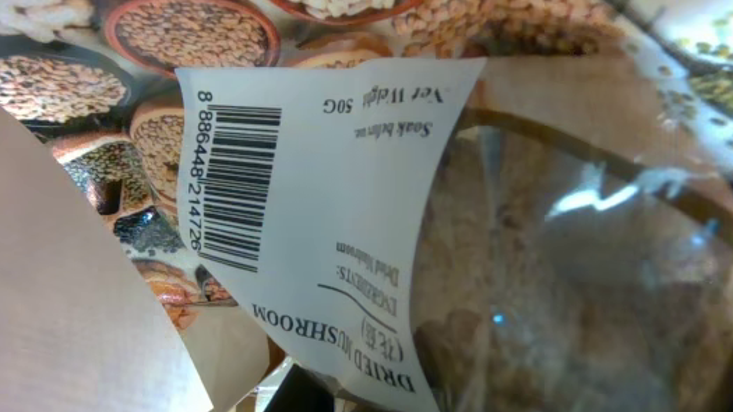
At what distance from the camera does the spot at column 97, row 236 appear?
0.206m
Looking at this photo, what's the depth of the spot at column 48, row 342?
0.200m
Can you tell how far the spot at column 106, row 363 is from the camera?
0.203m
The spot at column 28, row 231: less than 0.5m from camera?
Yes
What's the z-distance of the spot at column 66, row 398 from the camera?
0.200m
